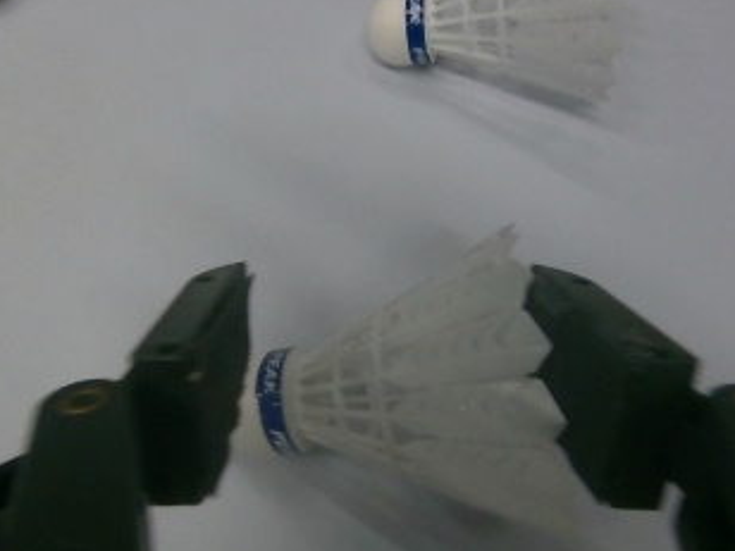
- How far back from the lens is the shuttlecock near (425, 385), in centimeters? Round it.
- Its depth is about 9 cm.
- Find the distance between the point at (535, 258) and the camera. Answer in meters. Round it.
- 0.16 m, roughly.
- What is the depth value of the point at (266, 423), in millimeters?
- The depth is 115 mm.
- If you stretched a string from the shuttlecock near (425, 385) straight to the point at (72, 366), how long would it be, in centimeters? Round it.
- That's roughly 11 cm.
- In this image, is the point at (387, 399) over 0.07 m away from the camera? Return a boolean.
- True
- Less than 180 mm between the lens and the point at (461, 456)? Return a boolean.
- True
